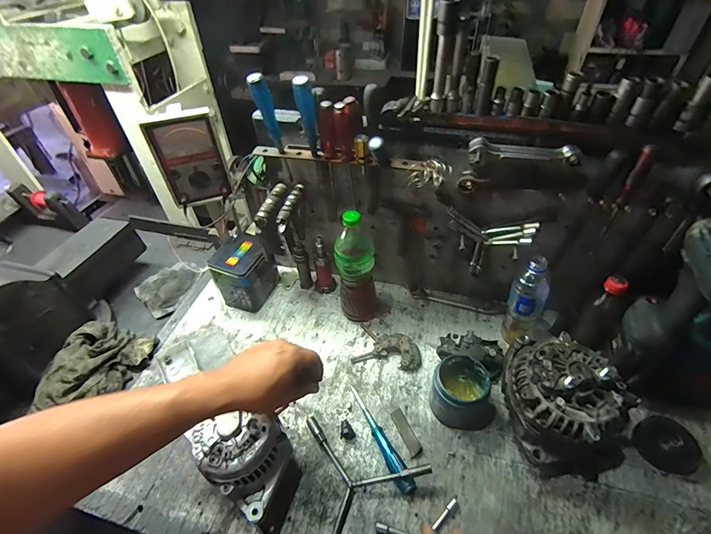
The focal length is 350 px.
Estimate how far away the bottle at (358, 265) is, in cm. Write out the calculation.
Edge pixels: (351, 209), (359, 322)
Physical size ≈ 22.9 cm
Size in the image = √((359 − 351)² + (322 − 209)²) = 113 px
Distance = focal length × physical size ÷ size in the image = 350 × 22.9 ÷ 113 = 70.9 cm
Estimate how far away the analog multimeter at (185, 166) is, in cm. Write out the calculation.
Edge pixels: (173, 119), (200, 201)
Physical size ≈ 16.8 cm
Size in the image = √((200 − 173)² + (201 − 119)²) = 86 px
Distance = focal length × physical size ÷ size in the image = 350 × 16.8 ÷ 86 = 68.4 cm
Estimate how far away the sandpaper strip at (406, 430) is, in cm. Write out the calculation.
Edge pixels: (395, 409), (418, 456)
Physical size ≈ 9.2 cm
Size in the image = √((418 − 395)² + (456 − 409)²) = 52 px
Distance = focal length × physical size ÷ size in the image = 350 × 9.2 ÷ 52 = 61.9 cm
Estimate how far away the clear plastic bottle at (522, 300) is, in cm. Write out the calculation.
Edge pixels: (538, 256), (510, 344)
Physical size ≈ 17.9 cm
Size in the image = √((538 − 510)² + (344 − 256)²) = 92 px
Distance = focal length × physical size ÷ size in the image = 350 × 17.9 ÷ 92 = 68.1 cm
